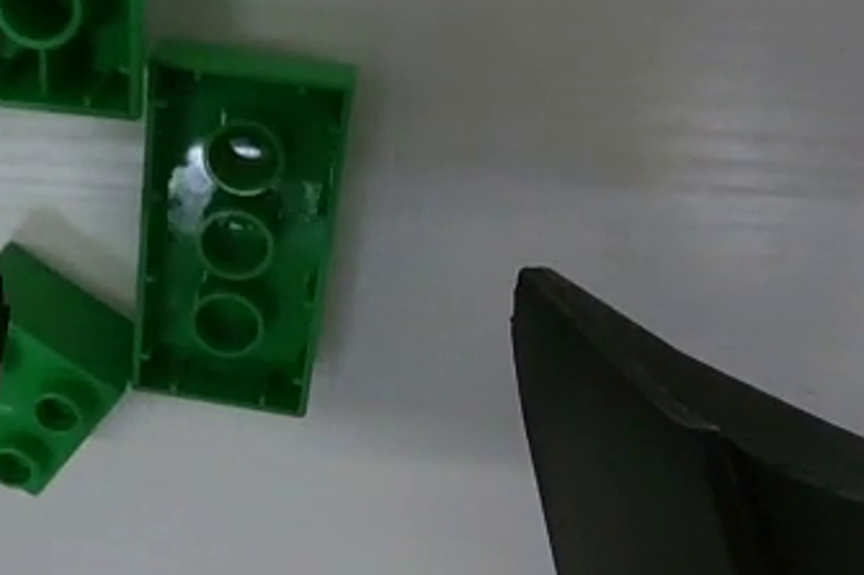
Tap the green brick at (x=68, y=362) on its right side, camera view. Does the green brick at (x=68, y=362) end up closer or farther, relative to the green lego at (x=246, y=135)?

farther

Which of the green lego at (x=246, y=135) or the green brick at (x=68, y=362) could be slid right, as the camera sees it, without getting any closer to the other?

the green lego

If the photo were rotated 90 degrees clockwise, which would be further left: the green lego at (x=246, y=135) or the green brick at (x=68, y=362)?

the green brick

